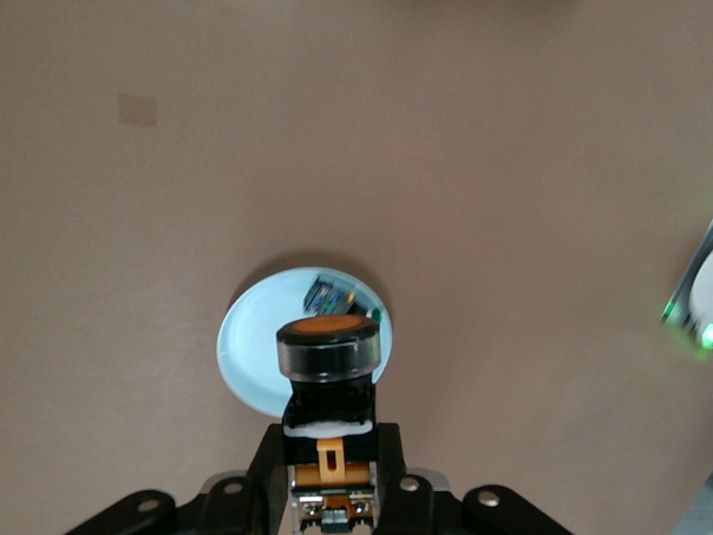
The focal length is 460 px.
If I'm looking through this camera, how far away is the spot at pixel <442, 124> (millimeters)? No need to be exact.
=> 442mm.
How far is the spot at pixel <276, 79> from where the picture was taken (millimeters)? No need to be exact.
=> 403mm.
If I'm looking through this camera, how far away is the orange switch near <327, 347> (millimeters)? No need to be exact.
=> 139mm.
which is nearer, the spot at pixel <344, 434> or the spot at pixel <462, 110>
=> The spot at pixel <344, 434>.
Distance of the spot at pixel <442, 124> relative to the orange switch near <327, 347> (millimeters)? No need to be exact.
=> 356mm.
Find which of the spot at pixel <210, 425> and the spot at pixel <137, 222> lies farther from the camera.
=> The spot at pixel <210, 425>.
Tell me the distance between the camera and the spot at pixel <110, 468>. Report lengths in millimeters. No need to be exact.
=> 524mm.
